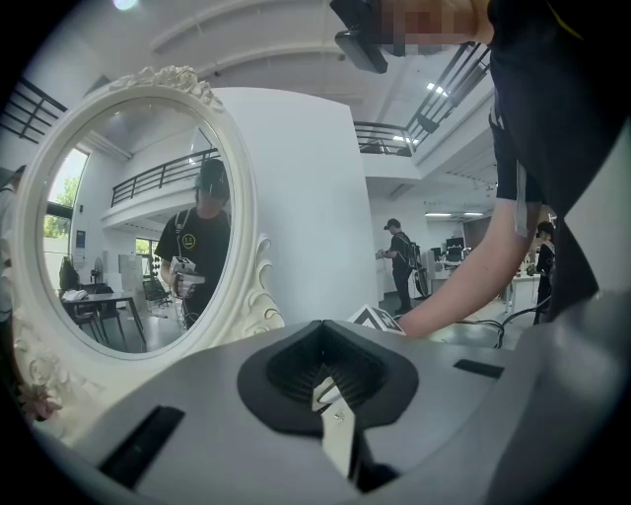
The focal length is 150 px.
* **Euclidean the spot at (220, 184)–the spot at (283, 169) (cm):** 43
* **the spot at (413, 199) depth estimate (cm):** 317
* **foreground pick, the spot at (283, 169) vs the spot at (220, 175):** spot at (220, 175)
